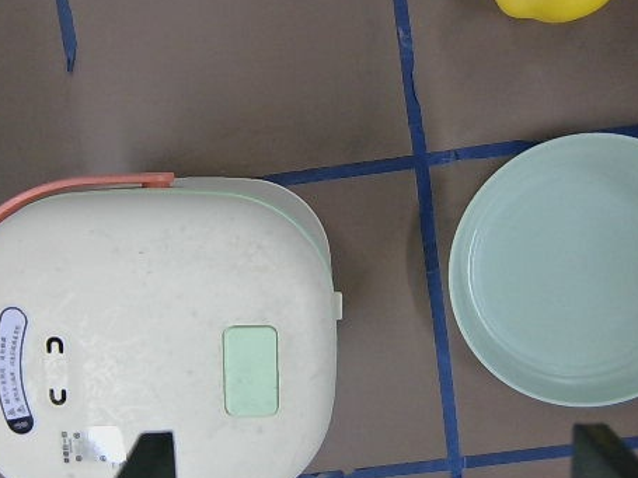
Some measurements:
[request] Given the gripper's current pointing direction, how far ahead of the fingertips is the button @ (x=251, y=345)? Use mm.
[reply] approx. 146 millimetres
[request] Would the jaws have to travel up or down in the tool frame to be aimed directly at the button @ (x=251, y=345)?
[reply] down
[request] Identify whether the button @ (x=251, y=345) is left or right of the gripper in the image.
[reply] left
